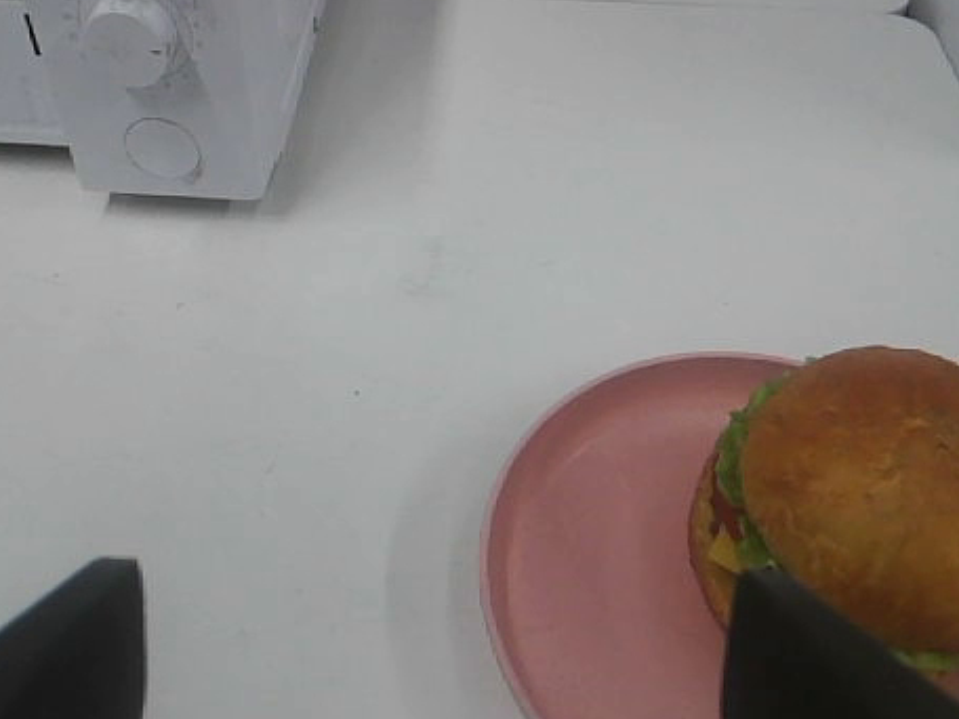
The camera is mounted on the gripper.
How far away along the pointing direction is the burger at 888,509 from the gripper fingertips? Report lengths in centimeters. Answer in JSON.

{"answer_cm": 17.7}

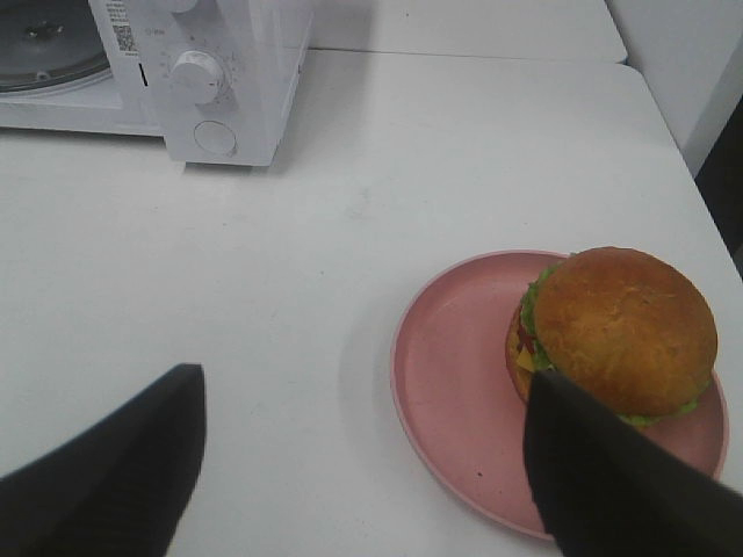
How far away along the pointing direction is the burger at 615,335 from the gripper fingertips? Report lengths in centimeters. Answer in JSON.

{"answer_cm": 17.8}

